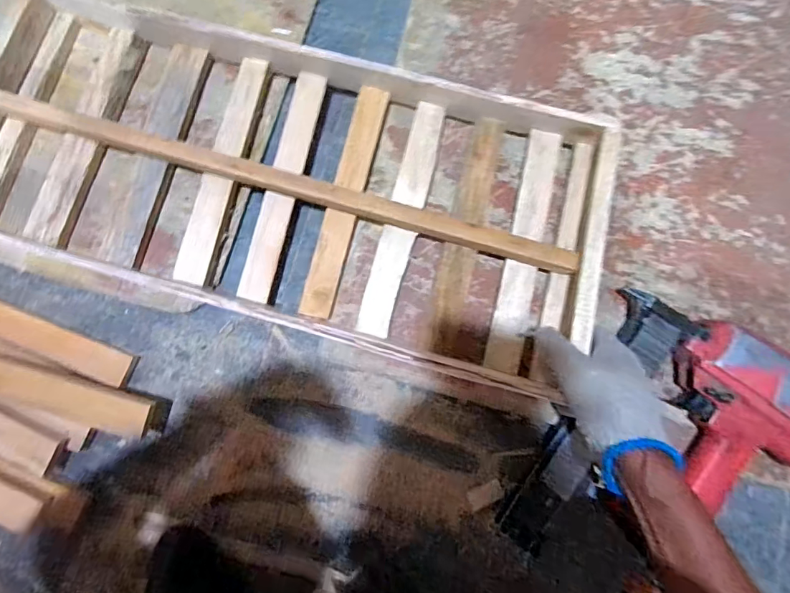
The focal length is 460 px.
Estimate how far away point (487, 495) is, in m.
0.504
